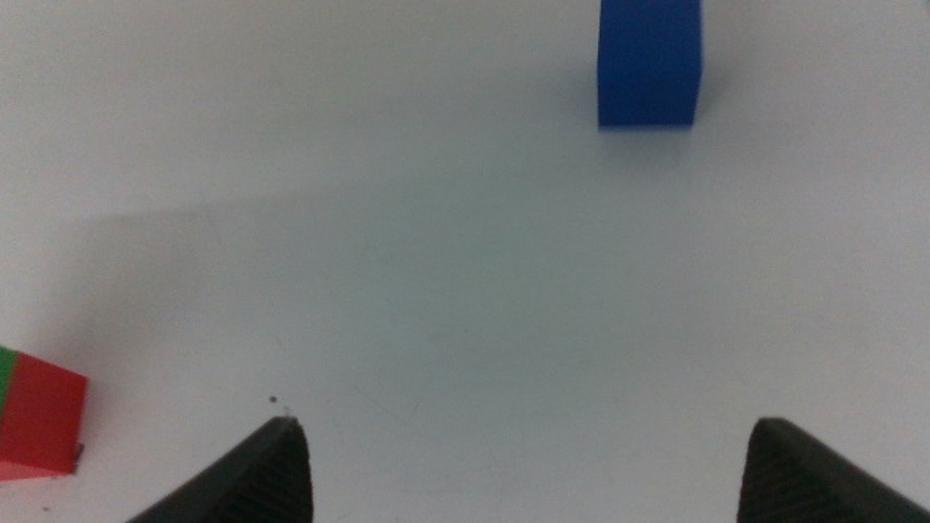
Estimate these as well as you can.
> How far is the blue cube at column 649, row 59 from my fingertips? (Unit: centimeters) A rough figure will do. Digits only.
27
